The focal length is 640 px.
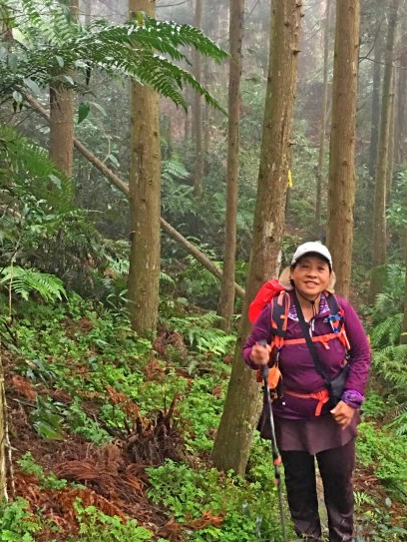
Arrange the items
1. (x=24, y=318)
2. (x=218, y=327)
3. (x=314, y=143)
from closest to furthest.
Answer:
(x=24, y=318), (x=218, y=327), (x=314, y=143)

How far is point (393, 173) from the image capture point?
23966 millimetres

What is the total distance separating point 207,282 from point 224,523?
7731 mm

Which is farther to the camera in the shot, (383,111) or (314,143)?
(314,143)

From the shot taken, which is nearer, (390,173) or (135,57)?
(135,57)

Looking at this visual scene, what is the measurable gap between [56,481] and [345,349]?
208 cm

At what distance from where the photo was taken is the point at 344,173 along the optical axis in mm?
7015

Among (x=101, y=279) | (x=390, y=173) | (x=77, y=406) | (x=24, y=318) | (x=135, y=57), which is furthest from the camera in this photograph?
(x=390, y=173)

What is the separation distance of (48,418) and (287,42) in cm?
346

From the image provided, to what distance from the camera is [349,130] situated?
271 inches

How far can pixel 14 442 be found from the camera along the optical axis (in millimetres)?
4782

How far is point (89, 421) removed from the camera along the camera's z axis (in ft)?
17.9

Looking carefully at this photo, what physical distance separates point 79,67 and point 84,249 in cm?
543

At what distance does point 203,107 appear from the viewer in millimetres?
20717

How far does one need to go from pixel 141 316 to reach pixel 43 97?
5.23 meters

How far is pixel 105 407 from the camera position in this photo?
5.83 metres

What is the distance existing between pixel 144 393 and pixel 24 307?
174 centimetres

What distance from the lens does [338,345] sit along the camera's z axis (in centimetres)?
443

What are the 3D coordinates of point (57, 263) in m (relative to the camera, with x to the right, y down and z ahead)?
(-1.85, -0.12, 8.42)

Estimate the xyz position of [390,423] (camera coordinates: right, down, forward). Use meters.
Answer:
(2.39, 1.93, 8.18)

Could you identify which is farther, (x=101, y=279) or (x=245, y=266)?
(x=245, y=266)

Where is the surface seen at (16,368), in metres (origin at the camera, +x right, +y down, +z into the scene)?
(-1.56, 0.80, 5.69)

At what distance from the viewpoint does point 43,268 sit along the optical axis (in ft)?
27.3
